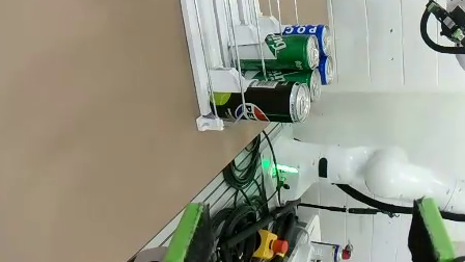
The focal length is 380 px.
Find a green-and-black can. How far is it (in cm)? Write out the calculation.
Position in the image: (282, 52)
Opposite edges: (238, 52), (319, 52)
Apparent span = 319 − 238 = 81 px
True span ≈ 12.3 cm
Depth = focal length × true span ÷ apparent span = 380 × 12.3 ÷ 81 = 57.7 cm
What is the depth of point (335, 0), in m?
2.005
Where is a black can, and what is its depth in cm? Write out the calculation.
Position in the image: (271, 101)
Opposite edges: (214, 101), (310, 101)
Apparent span = 310 − 214 = 96 px
True span ≈ 13.4 cm
Depth = focal length × true span ÷ apparent span = 380 × 13.4 ÷ 96 = 53.0 cm
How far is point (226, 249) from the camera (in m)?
0.811
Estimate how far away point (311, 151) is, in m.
1.054
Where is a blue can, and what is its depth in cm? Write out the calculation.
Position in the image: (326, 64)
Opposite edges: (326, 56), (326, 83)
Apparent span = 83 − 56 = 27 px
True span ≈ 4.5 cm
Depth = focal length × true span ÷ apparent span = 380 × 4.5 ÷ 27 = 63.3 cm
